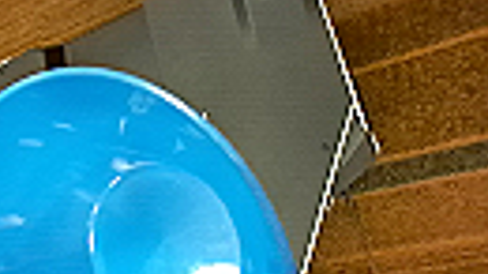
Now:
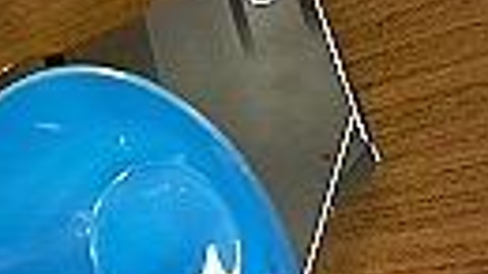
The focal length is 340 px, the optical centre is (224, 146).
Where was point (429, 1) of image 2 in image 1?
out of view
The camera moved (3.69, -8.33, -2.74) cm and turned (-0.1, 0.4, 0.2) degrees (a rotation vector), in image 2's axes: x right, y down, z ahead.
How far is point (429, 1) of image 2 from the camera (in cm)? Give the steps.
Match in image 1: out of view, so can't triangulate
Estimated depth ≈ 54.3 cm
